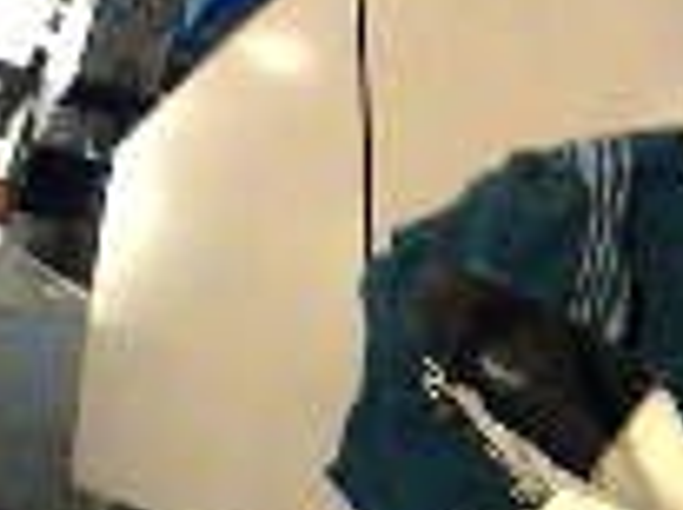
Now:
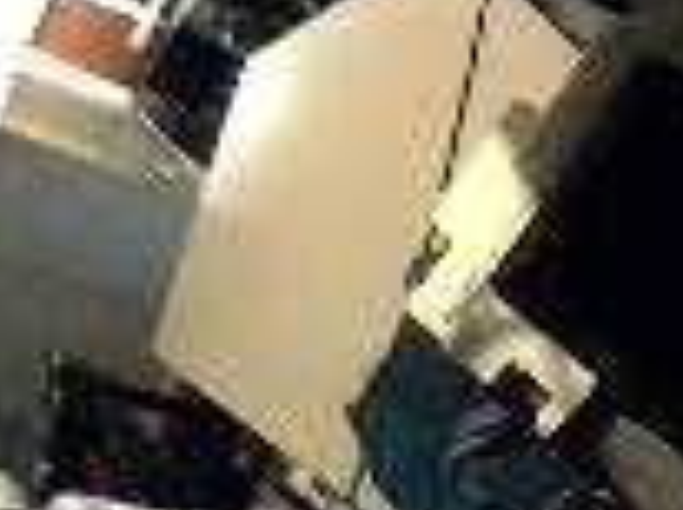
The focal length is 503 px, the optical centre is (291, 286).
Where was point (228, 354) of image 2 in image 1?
[159, 466]
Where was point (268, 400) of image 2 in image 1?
[217, 508]
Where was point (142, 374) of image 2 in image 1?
out of view
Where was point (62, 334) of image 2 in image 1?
out of view
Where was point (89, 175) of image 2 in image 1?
out of view
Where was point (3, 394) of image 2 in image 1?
out of view
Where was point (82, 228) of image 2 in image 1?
out of view
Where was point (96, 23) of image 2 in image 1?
out of view
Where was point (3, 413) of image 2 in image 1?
out of view
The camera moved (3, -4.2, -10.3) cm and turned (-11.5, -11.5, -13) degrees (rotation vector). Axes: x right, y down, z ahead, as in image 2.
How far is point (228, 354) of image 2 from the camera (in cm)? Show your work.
Same point in image 1: (159, 466)
Lens distortion: too large to triangulate
Depth by eye ≈ 88.3 cm
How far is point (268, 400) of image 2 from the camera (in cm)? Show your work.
Same point in image 1: (217, 508)
Lens distortion: too large to triangulate
Depth by eye ≈ 72.8 cm
